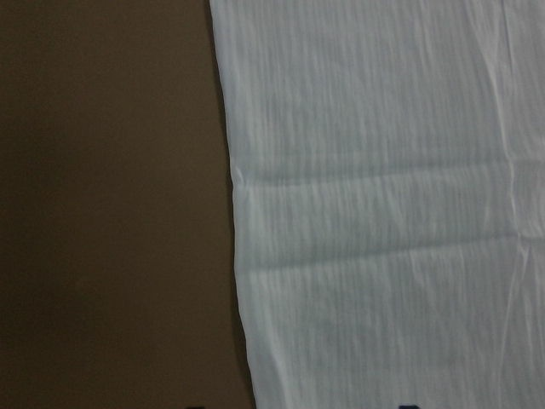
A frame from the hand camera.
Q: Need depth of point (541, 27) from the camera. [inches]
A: around 9.2 inches
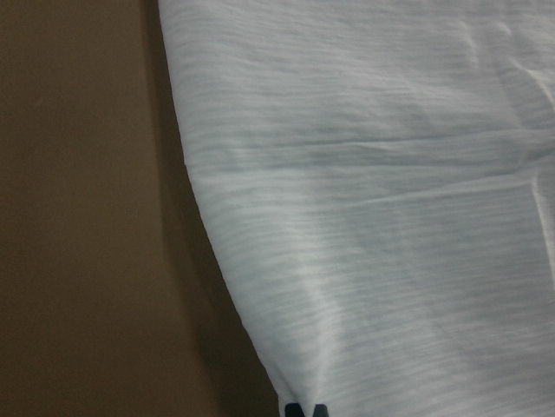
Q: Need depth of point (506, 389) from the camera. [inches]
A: around 7.6 inches
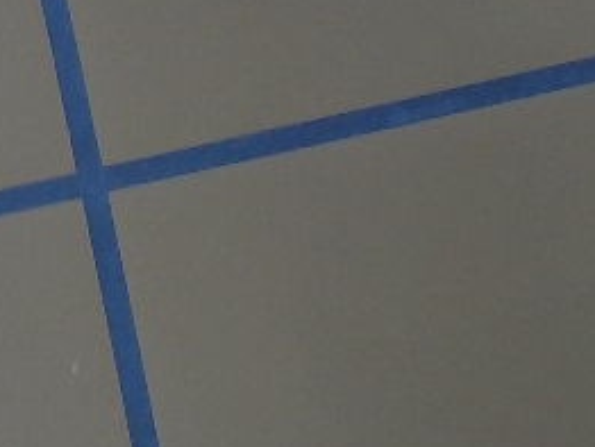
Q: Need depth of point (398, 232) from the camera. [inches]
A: around 15.6 inches
